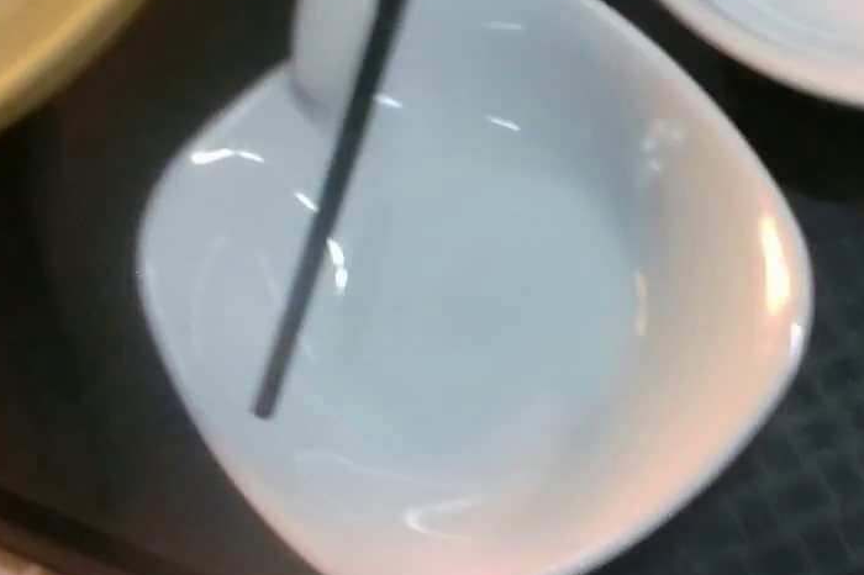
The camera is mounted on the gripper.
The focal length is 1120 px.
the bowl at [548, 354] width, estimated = 12.9 centimetres
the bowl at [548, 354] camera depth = 25.7 centimetres
